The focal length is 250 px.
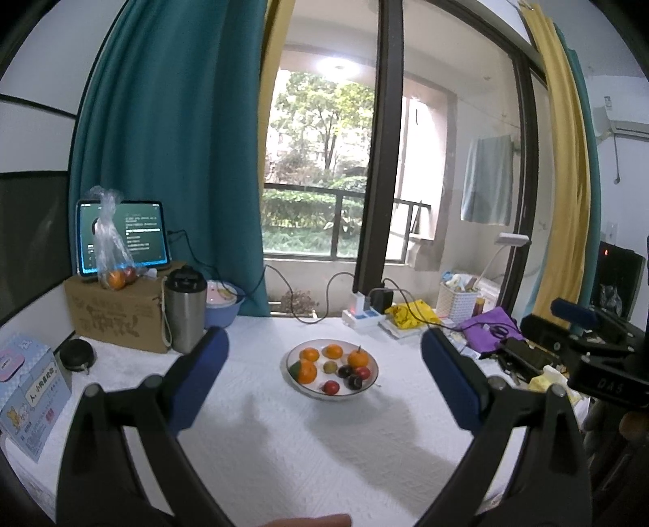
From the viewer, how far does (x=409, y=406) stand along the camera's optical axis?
14.73 inches

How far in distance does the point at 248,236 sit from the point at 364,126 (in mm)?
516

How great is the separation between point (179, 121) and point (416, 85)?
78.5 cm

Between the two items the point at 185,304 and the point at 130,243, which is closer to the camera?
the point at 185,304

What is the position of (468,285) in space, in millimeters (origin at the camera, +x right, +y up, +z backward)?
(449, -76, -669)

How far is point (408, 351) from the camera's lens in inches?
21.72

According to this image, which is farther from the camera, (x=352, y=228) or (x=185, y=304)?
(x=352, y=228)

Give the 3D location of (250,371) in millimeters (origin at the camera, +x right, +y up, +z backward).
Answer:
(-139, -213, -432)

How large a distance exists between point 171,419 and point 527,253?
1.384m

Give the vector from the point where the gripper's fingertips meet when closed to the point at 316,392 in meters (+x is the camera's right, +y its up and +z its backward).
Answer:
(-0.009, -0.182, -0.239)

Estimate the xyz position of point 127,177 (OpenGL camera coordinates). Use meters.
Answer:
(-0.485, 0.209, -0.453)

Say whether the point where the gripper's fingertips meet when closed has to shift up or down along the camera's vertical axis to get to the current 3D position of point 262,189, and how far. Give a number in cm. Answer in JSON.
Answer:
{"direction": "up", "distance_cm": 20.3}

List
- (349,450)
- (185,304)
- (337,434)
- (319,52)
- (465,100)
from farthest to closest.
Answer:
1. (465,100)
2. (319,52)
3. (185,304)
4. (337,434)
5. (349,450)

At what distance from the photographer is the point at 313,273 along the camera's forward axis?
86.1cm

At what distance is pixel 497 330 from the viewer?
1.823ft

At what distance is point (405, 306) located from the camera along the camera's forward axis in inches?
25.67

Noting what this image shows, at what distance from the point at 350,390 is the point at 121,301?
0.469 meters

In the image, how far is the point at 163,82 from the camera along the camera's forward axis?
0.400m

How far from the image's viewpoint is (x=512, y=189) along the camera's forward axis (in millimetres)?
940

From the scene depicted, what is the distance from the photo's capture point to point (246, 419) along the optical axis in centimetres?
31.6

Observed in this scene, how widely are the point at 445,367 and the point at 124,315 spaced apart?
52.5cm

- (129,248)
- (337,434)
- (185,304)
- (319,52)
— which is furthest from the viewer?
(319,52)

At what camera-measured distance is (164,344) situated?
1.325ft

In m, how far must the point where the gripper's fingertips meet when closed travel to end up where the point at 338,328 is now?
0.537

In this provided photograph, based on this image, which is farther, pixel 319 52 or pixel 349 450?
pixel 319 52

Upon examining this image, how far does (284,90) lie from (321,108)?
0.138 m

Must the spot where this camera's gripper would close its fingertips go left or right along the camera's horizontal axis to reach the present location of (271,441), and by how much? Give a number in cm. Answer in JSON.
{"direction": "left", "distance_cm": 7.4}
